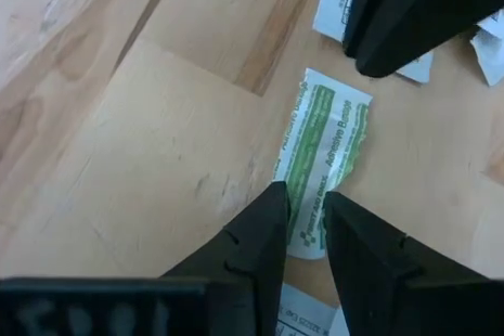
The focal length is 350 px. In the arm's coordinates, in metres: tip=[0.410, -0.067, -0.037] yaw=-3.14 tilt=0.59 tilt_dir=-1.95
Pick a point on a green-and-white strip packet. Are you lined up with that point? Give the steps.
Green-and-white strip packet: at (324, 146)
Spot straight below the gripper: (300, 205)
Offset right in the image ≈ 0.008 m
Offset up in the image ≈ 0.019 m
Image right, in the arm's axes = (cos(yaw), sin(yaw)) = (cos(-3.14), sin(-3.14)) = (-1.000, -0.002)
Image up, in the arm's axes = (-sin(yaw), cos(yaw)) = (0.002, -1.000)
Move = offset right · image right + offset up · image up = 0.008 · (-1.000, -0.002) + 0.019 · (0.002, -1.000) = (-0.008, -0.019) m
New position = tip + move = (0.410, -0.067) + (-0.008, -0.019) = (0.402, -0.086) m
Length of the move = √((-0.008)² + (-0.019)²) = 0.021 m
Lined up (within 0.02 m)? 0.021 ≥ 0.02, so no
